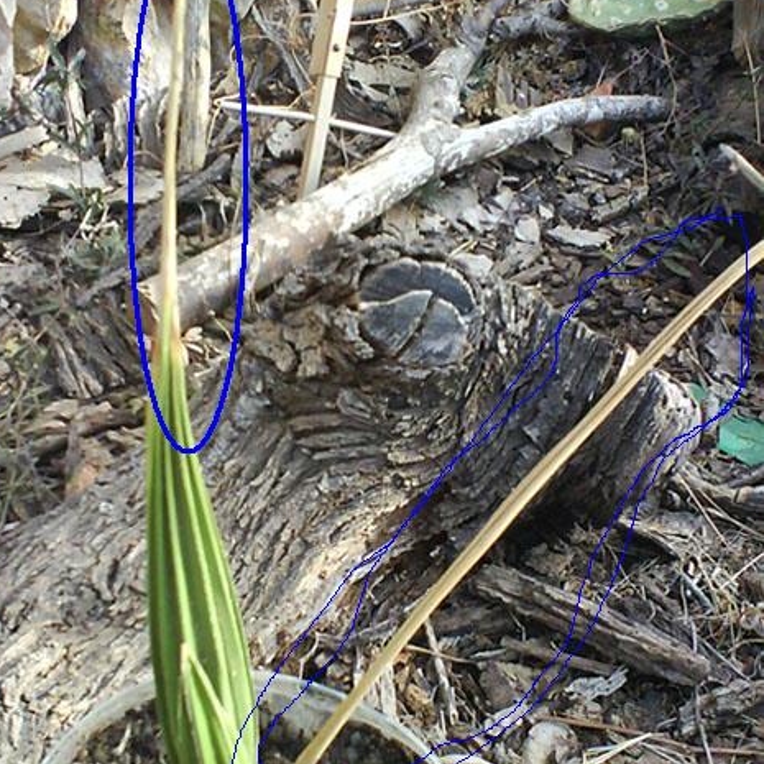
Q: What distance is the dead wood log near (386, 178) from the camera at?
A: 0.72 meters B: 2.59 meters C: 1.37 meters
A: C
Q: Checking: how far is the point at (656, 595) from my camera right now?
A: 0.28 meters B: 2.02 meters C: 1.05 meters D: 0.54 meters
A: C
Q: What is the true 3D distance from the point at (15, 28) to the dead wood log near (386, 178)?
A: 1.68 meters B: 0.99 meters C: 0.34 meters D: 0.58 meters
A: C
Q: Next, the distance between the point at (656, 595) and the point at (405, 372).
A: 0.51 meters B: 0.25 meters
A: B
